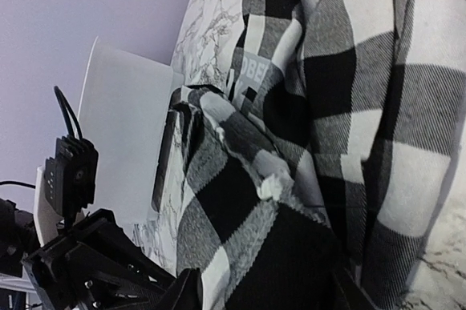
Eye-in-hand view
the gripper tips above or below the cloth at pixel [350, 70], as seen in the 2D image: below
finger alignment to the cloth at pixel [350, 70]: right 0.053 metres / up 0.061 metres
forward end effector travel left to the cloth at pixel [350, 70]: 0.080 metres
